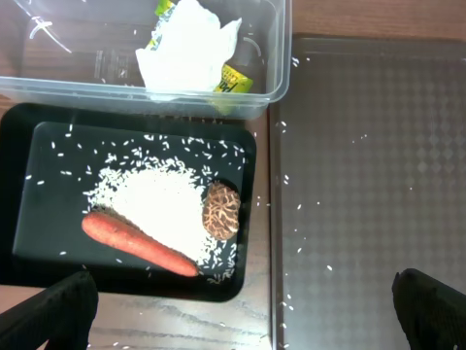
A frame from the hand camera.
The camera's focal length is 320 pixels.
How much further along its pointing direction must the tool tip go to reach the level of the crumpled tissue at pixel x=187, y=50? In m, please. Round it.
The approach depth from the fingertips to the crumpled tissue at pixel x=187, y=50 is about 0.29 metres.
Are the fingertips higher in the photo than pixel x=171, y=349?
Yes.
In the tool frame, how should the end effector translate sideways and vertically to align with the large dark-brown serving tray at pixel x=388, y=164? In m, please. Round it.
The alignment correction needed for the large dark-brown serving tray at pixel x=388, y=164 in the end effector's frame is 0.18 metres to the right and 0.09 metres down.
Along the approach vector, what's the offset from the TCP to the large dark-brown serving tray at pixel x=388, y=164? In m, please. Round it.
The gripper's remaining advance to be level with the large dark-brown serving tray at pixel x=388, y=164 is 0.28 metres.
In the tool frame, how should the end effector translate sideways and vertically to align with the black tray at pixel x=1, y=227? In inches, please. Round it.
In gripper coordinates, pointing the fingers straight at the black tray at pixel x=1, y=227 calls for a shift of 10 inches to the left and 5 inches down.
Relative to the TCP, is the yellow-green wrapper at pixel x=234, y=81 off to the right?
No.
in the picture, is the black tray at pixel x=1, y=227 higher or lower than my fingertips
The black tray at pixel x=1, y=227 is higher in the picture.
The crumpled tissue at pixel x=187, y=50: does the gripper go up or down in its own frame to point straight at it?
For pointing at the crumpled tissue at pixel x=187, y=50, the required vertical shift in the gripper frame is up.
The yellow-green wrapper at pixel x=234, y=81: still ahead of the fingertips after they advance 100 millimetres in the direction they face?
Yes.
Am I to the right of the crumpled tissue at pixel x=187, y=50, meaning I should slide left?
Yes.
